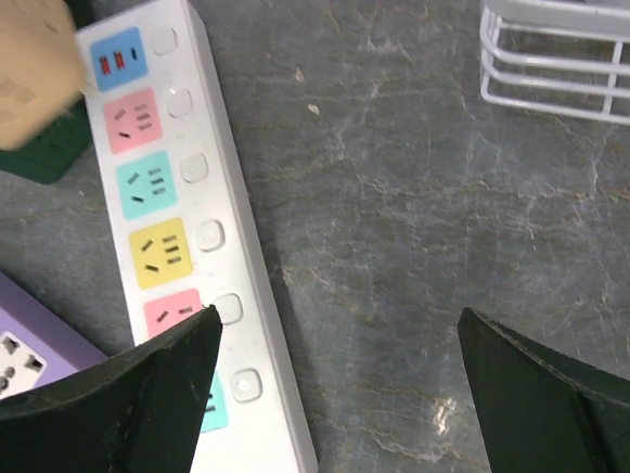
**If I want to set a napkin beside the beige cube plug near <41, 69> on the side facing the white power strip near <189, 254>, which side of the beige cube plug near <41, 69> is that in the image, right or left? Return JSON.**
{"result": "right"}

**Suppose a leash fixed at the camera lets a toy go as far as the beige cube plug near <41, 69> at most. Could the toy get to the white power strip near <189, 254>? Return JSON.**
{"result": "no"}

**If a marble started at the white power strip near <189, 254> and rolled straight toward the left edge of the photo, would it cross the photo's centre line? Return JSON.**
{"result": "no"}

**Suppose the gripper picks items starting from the bottom of the frame and working up. Which of the white power strip near <189, 254> or the beige cube plug near <41, 69> does it pick first? Return JSON.**
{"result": "the white power strip"}

**A gripper starting at the camera moves straight at a fixed speed. Which of the white power strip near <189, 254> or the beige cube plug near <41, 69> takes less time to reach? Return JSON.**
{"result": "the beige cube plug"}

**Printing this photo line by line beginning at the top, would the beige cube plug near <41, 69> start printing earlier than the white power strip near <189, 254>? Return JSON.**
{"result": "yes"}

